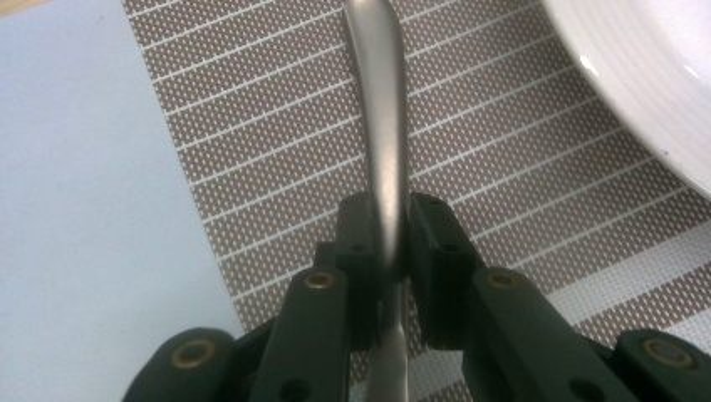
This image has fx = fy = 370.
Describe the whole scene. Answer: A dark gripper with two jaws reaches in from the bottom and holds a shiny metal utensil handle. Beneath it is a brown woven placemat with white stripes, with the rim of a white plate at the upper right. A plain pale bluish surface fills the left side.
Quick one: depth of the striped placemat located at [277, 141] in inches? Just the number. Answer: 5
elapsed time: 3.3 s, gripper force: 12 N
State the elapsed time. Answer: The elapsed time is 3.3 s.
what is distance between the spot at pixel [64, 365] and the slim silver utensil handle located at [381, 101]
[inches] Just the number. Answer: 5
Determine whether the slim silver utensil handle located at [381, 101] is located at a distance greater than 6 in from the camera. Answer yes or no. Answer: no
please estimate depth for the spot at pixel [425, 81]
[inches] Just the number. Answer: 5
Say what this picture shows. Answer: A black robotic gripper is closed around a silver utensil handle above a brown and white striped placemat, with part of a white plate nearby.
